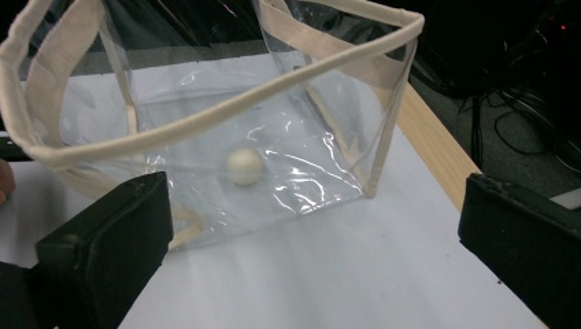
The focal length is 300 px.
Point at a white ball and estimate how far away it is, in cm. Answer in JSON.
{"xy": [244, 165], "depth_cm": 35.0}
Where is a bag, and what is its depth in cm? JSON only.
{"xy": [259, 117], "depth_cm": 39.7}
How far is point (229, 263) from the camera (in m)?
0.288
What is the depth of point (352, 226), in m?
0.327
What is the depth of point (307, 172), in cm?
35.9
